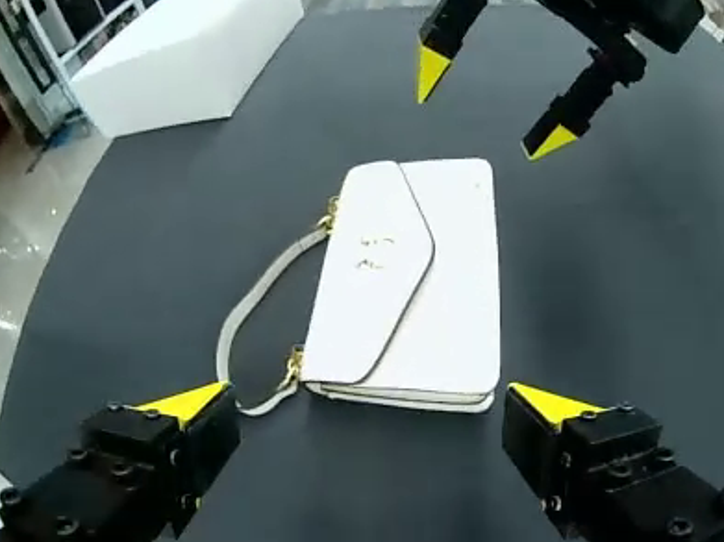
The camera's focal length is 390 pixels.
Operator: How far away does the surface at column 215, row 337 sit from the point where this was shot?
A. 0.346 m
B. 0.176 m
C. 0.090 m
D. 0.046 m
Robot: A.
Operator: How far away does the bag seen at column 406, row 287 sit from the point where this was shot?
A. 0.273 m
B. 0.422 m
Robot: A.
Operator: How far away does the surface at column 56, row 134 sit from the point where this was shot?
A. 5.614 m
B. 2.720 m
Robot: B.
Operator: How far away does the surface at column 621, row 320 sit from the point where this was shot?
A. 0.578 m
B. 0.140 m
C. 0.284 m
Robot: C.
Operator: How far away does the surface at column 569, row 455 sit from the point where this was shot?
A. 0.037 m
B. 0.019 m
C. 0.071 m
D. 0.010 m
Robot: C.
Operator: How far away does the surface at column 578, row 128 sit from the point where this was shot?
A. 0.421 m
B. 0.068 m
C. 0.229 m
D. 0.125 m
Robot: C.
